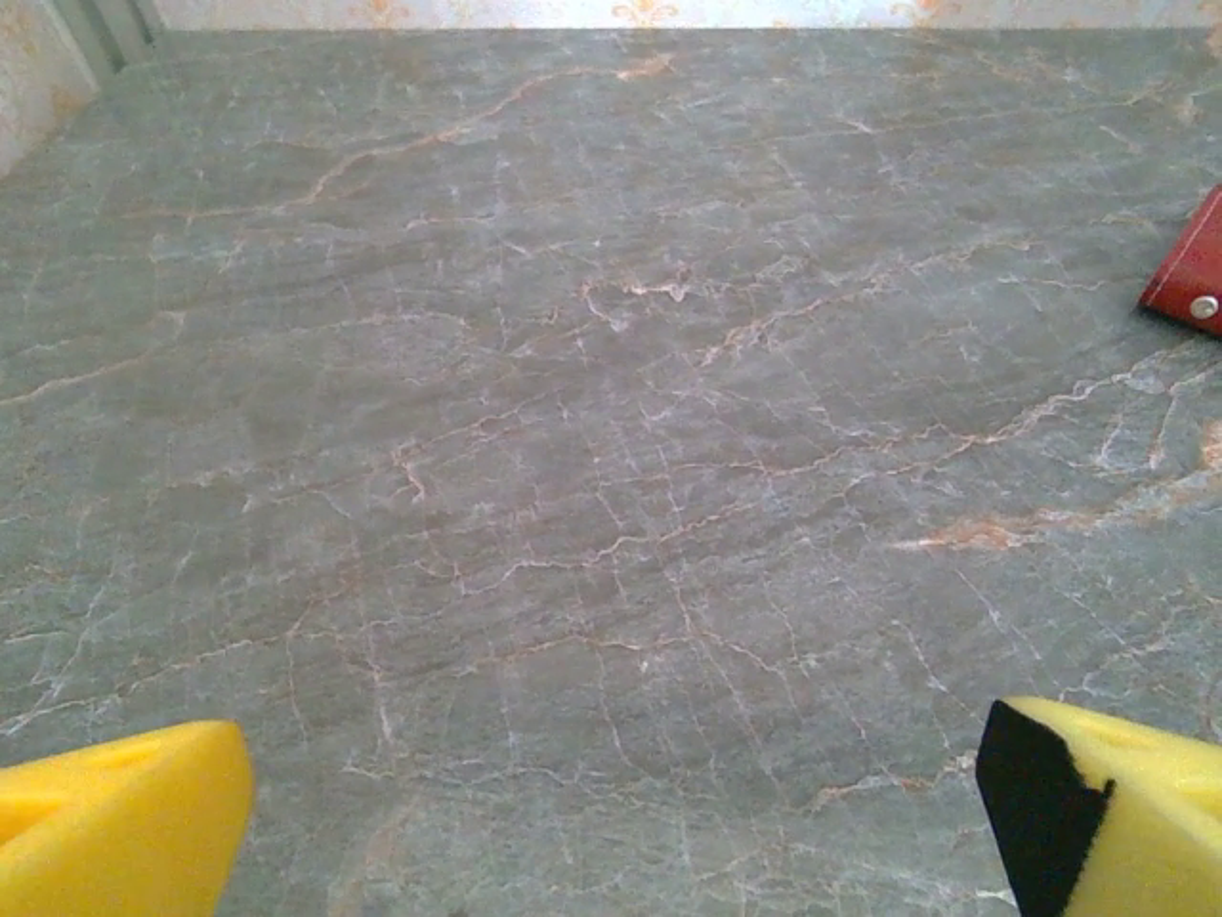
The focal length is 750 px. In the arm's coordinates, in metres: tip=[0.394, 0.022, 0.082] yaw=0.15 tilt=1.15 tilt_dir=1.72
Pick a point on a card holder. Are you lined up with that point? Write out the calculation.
Card holder: at (1192, 272)
Going straight down, the gripper lands at: (617, 869)
Gap right in the image ≈ 0.177 m
Gap up in the image ≈ 0.155 m
Image right, in the arm's axes = (cos(yaw), sin(yaw)) = (cos(0.15), sin(0.15)) = (0.989, 0.149)
Image up, in the arm's axes = (-sin(yaw), cos(yaw)) = (-0.149, 0.989)
Move = gap right × image right + gap up × image up = 0.177 × (0.989, 0.149) + 0.155 × (-0.149, 0.989) = (0.152, 0.180) m
Target = tip + move = (0.394, 0.022) + (0.152, 0.180) = (0.546, 0.202) m
Length of the move = √(0.152² + 0.180²) = 0.236 m
Lined up (within 0.02 m)? 0.236 ≥ 0.02, so no
